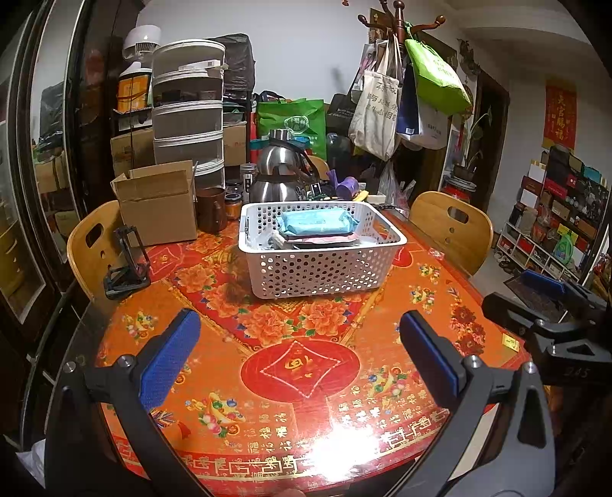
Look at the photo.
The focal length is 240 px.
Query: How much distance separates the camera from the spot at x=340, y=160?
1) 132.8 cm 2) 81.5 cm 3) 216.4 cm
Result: 1) 132.8 cm
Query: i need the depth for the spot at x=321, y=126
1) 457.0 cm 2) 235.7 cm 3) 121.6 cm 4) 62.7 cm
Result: 3) 121.6 cm
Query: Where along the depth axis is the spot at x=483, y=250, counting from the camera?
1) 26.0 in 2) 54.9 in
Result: 1) 26.0 in
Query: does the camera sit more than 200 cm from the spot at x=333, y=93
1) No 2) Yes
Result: 1) No
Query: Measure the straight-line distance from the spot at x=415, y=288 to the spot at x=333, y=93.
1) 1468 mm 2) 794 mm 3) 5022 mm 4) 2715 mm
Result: 1) 1468 mm
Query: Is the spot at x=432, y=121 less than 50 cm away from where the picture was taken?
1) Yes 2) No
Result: 2) No
